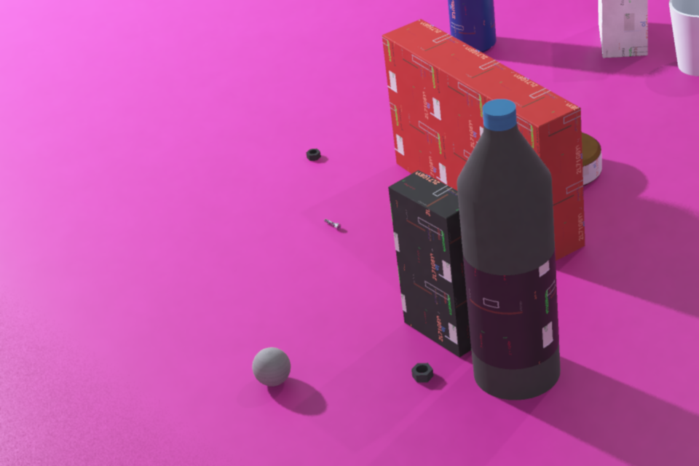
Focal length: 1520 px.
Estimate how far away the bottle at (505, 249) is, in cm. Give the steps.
Actual size ~ 8.5 cm
Edge pixels: (463, 252), (554, 247)
Apparent size = sqrt((554 - 463)**2 + (252 - 247)**2) = 91 px
Distance from the camera = focal length * actual size / apparent size = 1520 * 8.5 / 91 = 142.0 cm
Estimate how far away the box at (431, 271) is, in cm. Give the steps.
Actual size ~ 18.7 cm
Edge pixels: (420, 171), (440, 344)
Apparent size = sqrt((440 - 420)**2 + (344 - 171)**2) = 174 px
Distance from the camera = focal length * actual size / apparent size = 1520 * 18.7 / 174 = 163.4 cm
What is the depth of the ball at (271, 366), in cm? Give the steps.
Actual size ~ 3.9 cm
Edge pixels: (258, 380), (285, 353)
Apparent size = sqrt((285 - 258)**2 + (380 - 353)**2) = 38 px
Distance from the camera = focal length * actual size / apparent size = 1520 * 3.9 / 38 = 156.0 cm
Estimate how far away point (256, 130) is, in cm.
200.1
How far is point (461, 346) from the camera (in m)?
1.566
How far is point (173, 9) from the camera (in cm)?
233.1
